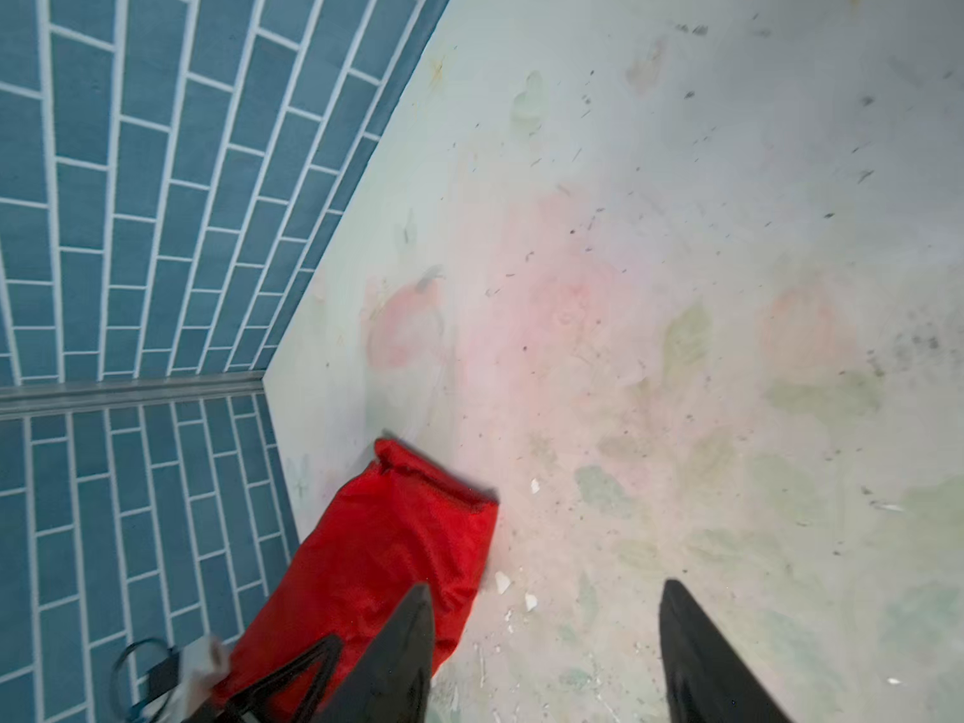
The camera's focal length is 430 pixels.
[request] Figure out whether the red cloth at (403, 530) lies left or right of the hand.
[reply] Left
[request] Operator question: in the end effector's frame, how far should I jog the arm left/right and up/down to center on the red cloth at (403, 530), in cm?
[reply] 13.7 cm left, 26.3 cm down
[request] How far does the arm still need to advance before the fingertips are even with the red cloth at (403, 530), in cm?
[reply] Approx. 25.6 cm
